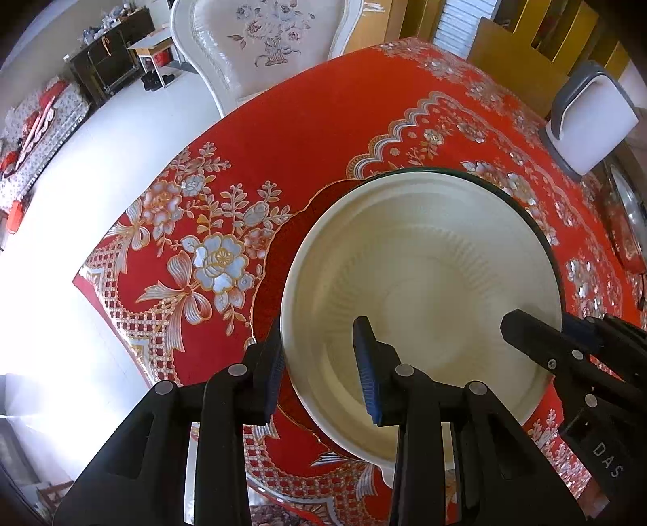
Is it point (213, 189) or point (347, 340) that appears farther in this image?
point (213, 189)

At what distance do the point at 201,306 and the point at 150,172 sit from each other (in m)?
1.374

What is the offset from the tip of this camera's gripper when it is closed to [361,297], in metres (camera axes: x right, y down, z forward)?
(0.023, -0.017, 0.006)

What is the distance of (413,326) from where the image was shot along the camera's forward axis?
0.452 feet

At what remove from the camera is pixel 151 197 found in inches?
8.50

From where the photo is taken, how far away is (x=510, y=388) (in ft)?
0.321

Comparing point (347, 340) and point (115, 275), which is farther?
point (115, 275)

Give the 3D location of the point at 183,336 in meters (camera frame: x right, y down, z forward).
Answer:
(-0.113, 0.059, 0.177)

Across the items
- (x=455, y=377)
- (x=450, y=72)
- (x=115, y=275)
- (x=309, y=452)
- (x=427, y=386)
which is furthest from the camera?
(x=450, y=72)

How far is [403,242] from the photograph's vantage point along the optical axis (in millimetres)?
138

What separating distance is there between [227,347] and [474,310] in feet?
0.585

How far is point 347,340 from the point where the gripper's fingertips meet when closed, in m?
0.016

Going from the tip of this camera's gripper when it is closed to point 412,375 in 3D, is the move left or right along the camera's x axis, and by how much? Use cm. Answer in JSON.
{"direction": "right", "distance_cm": 3.1}

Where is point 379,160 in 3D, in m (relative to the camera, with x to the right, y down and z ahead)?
(0.061, -0.109, 0.239)

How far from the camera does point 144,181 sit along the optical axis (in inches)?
42.50

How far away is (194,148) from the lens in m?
0.239

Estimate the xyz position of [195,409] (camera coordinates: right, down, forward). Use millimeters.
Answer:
(-40, 47, 63)

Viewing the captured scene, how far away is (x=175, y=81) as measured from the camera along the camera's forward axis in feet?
4.753

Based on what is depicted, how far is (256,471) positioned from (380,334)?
6.00 inches

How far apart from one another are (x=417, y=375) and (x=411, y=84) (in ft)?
1.347

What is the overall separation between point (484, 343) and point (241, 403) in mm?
139

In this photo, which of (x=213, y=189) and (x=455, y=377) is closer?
(x=455, y=377)

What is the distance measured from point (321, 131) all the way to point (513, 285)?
0.782ft

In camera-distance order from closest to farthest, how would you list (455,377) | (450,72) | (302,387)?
1. (302,387)
2. (455,377)
3. (450,72)

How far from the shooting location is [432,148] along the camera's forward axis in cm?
25.1

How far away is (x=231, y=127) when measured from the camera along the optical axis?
0.251 meters

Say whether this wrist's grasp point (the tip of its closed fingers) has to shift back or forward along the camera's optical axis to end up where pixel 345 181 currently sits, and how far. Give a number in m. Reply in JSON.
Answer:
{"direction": "forward", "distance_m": 0.041}
